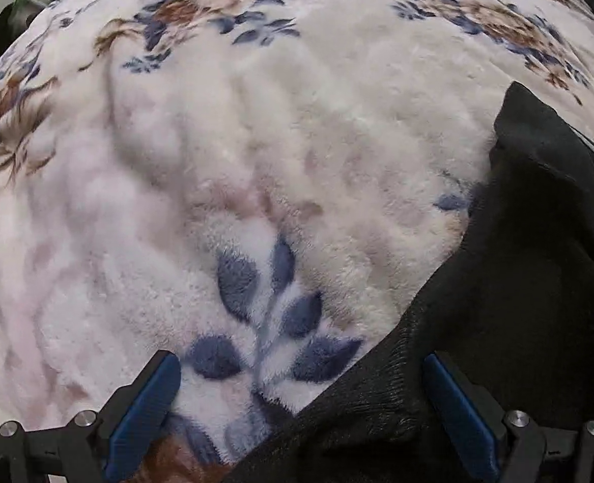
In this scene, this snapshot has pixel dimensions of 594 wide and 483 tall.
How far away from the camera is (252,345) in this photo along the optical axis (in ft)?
0.36

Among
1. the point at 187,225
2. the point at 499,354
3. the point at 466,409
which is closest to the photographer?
the point at 466,409

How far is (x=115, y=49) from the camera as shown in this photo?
0.17 meters

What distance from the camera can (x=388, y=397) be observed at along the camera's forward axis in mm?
91

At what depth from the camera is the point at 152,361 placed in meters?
0.09

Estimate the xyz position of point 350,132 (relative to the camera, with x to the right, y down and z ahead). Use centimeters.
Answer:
(2.7, -5.5, 14.8)

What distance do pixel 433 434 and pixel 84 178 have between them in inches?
7.76

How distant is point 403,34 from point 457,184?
140 mm

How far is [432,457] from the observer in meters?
0.08

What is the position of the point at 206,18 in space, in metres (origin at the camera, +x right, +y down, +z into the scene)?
(-0.071, -0.179, 0.196)

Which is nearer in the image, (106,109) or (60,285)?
(60,285)

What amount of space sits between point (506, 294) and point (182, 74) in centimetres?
20.8

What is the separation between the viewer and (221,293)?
0.12 metres

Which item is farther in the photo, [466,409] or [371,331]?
[371,331]

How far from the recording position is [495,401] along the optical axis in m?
0.07

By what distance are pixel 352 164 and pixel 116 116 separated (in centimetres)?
13.6

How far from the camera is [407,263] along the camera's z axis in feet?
0.40

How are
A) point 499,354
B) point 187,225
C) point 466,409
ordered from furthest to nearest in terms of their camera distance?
point 187,225
point 499,354
point 466,409

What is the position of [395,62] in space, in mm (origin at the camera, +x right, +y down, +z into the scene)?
(64, -118, 174)

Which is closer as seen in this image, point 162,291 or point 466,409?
point 466,409

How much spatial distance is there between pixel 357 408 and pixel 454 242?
0.08 meters

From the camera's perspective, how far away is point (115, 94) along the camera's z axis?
0.509 ft

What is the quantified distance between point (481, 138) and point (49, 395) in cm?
26.0
